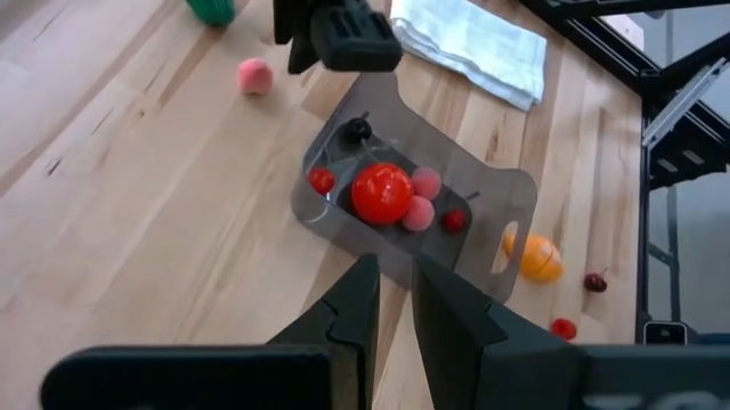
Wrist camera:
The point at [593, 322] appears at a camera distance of 44 centimetres.
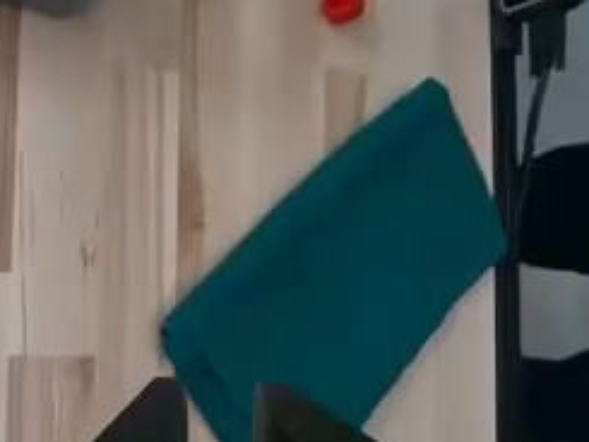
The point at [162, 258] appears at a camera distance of 40 centimetres.
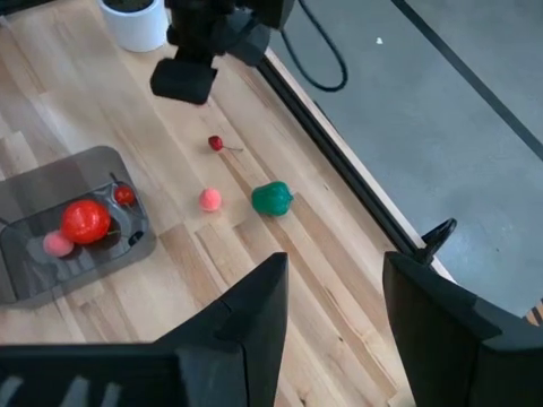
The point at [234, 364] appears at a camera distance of 5 centimetres.
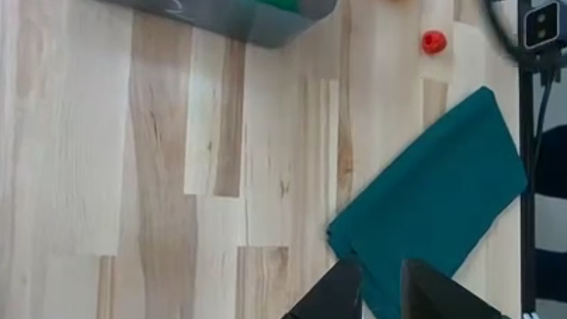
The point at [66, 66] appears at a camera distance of 36 centimetres.
